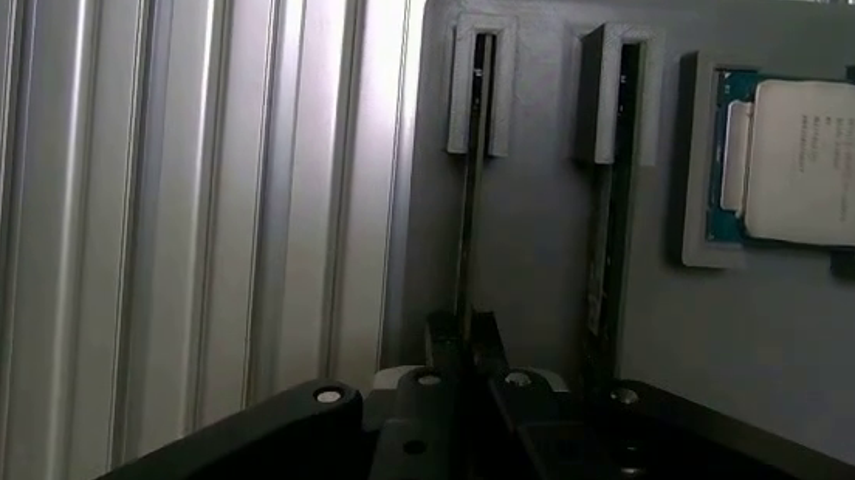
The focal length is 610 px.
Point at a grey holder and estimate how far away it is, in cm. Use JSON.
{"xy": [536, 236], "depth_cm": 17.3}
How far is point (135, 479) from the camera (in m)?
0.077
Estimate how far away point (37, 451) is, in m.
0.186
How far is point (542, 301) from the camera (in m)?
0.173
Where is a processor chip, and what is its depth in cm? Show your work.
Position in the image: (823, 163)
Opposite edges: (804, 243), (816, 81)
Size in the image = √((816 - 804)² + (243 - 81)²) = 162 px
Real size ≈ 4.2 cm
Distance from the camera = focal length · real size / size in the image = 610 · 4.2 / 162 = 15.8 cm
